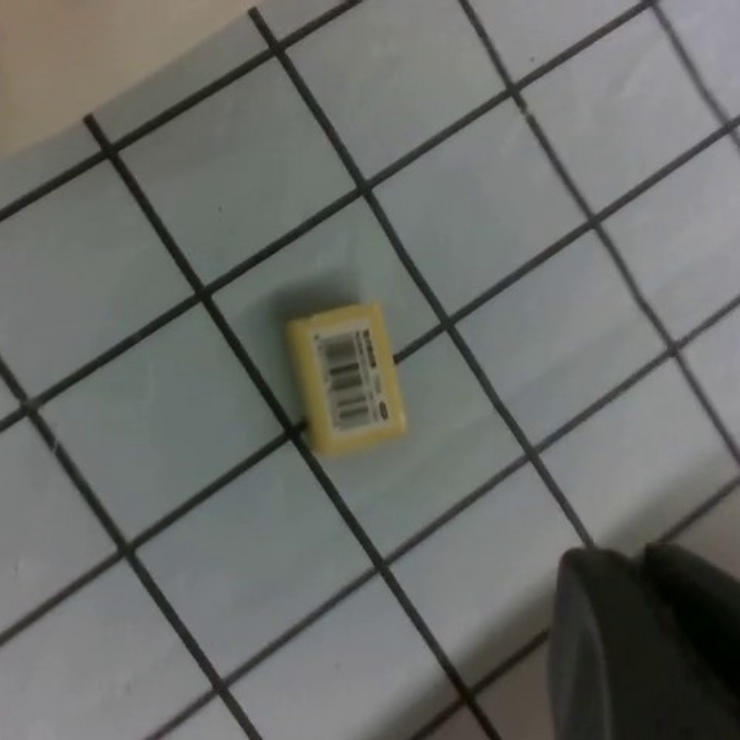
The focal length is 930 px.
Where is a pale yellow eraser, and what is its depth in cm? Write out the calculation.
Location: (339, 347)
Opposite edges: (332, 311), (362, 448)
Size in pixels = sqrt((362 - 332)^2 + (448 - 311)^2) = 140 px
Real size ≈ 3.6 cm
Distance from the camera = focal length * real size / size in pixels = 930 * 3.6 / 140 = 23.9 cm
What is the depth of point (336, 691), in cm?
24.0
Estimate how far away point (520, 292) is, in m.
0.254
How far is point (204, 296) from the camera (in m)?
0.237
